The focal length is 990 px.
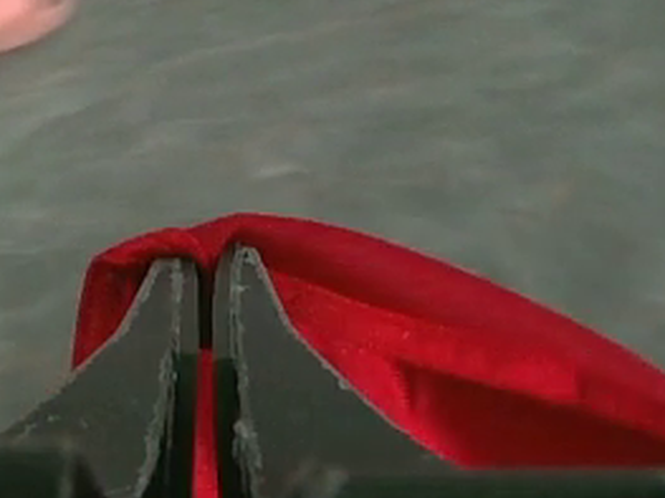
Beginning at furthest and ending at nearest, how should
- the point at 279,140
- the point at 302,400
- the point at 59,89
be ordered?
the point at 279,140 → the point at 59,89 → the point at 302,400

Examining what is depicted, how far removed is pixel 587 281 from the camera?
68.2 cm

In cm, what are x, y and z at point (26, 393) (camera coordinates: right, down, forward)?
(-15.6, 7.3, 49.9)

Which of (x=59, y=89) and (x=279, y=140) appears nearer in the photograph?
(x=59, y=89)

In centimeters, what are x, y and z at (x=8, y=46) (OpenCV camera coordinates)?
(-18.9, -11.8, 55.5)

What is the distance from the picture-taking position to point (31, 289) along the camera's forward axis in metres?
0.520

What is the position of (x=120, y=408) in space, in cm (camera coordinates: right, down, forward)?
(-1.9, 1.4, 8.8)

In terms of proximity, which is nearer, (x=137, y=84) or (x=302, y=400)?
(x=302, y=400)

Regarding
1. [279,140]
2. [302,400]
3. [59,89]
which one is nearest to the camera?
[302,400]

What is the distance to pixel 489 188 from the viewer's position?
0.678m

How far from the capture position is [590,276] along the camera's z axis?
68.5 centimetres

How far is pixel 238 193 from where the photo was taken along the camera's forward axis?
595 mm

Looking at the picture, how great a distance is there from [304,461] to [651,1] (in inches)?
32.45

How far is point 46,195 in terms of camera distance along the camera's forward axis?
54.3cm

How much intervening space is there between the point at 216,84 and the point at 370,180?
11.6 centimetres

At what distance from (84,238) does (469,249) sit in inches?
9.81

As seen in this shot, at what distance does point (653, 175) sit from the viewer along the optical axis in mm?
748

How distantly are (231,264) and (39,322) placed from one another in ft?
1.331

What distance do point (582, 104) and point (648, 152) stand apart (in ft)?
0.197

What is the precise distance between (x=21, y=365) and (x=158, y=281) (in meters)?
0.403

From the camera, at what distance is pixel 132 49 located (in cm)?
60.2

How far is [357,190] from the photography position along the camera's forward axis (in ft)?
2.074
